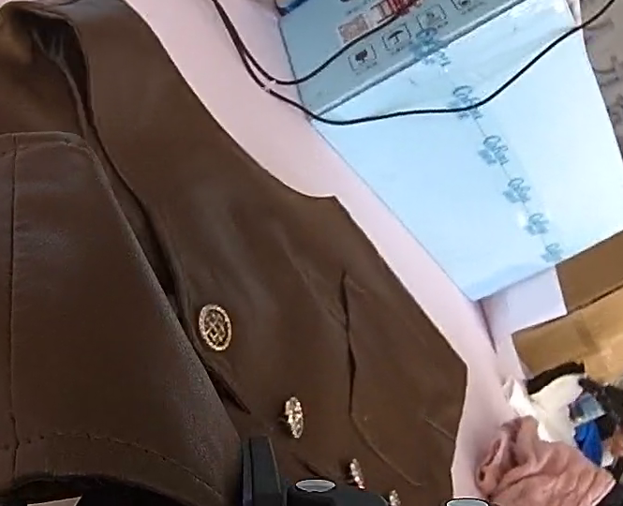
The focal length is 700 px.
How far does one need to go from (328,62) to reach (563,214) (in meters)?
0.402

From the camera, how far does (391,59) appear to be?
0.642 meters

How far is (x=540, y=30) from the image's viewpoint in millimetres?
621

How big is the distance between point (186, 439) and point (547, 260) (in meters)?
0.909

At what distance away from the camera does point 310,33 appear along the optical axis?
0.726 meters

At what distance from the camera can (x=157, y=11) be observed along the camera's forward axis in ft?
1.547

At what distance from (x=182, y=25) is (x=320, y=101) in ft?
0.663

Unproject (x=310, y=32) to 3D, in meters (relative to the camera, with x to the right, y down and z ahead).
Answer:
(0.002, -0.237, 0.728)

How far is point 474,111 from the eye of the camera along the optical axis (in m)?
0.695

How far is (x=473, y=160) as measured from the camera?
75.7cm

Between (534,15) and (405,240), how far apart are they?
307 millimetres

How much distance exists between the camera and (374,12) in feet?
2.239

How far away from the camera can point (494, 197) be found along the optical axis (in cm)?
81.1

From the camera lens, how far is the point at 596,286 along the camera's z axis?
112.0cm

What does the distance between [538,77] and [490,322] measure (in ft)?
1.494

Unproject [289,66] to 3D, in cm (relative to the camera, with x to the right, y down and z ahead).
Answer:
(-2.0, -19.5, 71.6)

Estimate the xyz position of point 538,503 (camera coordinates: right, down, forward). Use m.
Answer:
(0.223, 0.237, 0.620)
